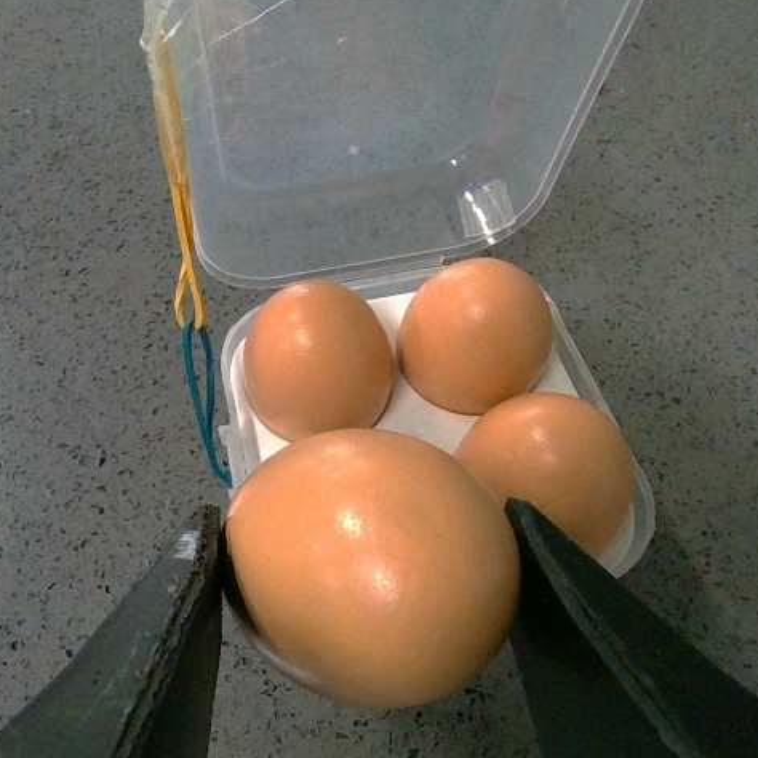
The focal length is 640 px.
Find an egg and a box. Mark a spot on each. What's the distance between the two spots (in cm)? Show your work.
Egg: pixel (375, 568), depth ≈ 8.1 cm
Box: pixel (640, 526), depth ≈ 15.0 cm
Difference in the image plane ≈ 7.2 cm
Depth difference = 15.0 − 8.1 = 6.9 cm
Straight-line distance = √(difference in the image plane² + depth difference²) = √(7.2² + 6.9²) = 10.0 cm
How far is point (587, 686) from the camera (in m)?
0.070
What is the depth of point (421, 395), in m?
0.180
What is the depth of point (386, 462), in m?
0.091
